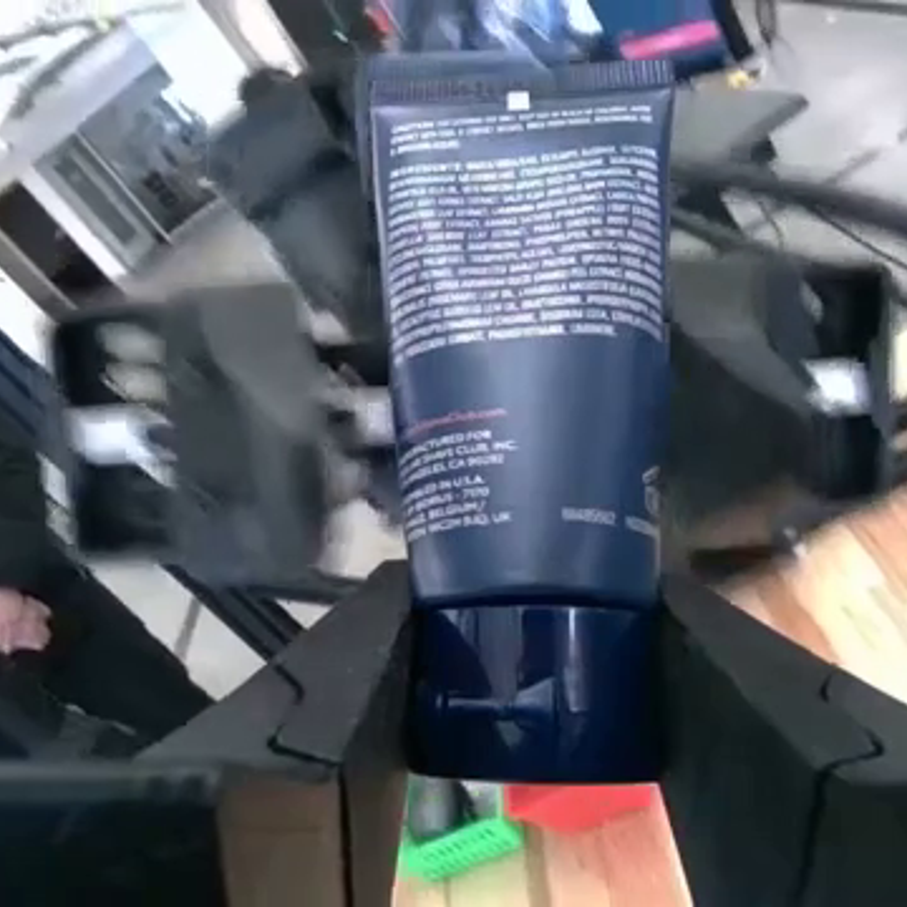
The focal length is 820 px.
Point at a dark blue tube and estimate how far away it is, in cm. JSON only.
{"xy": [517, 172], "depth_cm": 10.2}
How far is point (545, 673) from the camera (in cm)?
8.8
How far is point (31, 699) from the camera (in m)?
0.838
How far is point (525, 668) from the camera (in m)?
0.088
